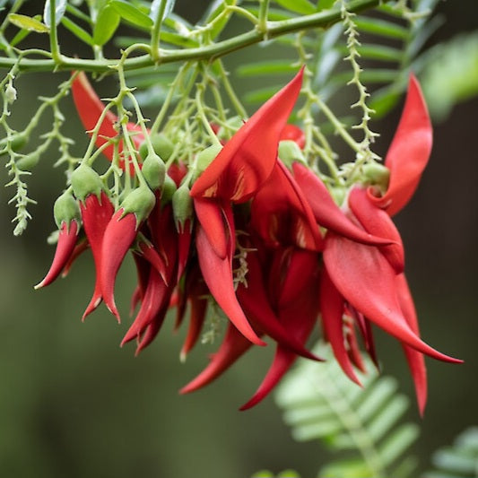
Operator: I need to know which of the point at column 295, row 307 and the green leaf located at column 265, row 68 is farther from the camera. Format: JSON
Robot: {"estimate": "green leaf located at column 265, row 68"}
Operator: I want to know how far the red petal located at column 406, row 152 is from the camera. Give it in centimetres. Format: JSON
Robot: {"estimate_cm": 38.3}
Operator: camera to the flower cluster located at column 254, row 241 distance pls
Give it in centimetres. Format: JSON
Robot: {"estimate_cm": 36.8}
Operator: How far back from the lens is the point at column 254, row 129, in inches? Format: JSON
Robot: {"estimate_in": 12.8}
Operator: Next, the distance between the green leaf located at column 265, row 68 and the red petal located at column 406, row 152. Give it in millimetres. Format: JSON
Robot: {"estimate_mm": 105}
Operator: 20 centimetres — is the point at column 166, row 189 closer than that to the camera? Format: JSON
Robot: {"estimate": false}
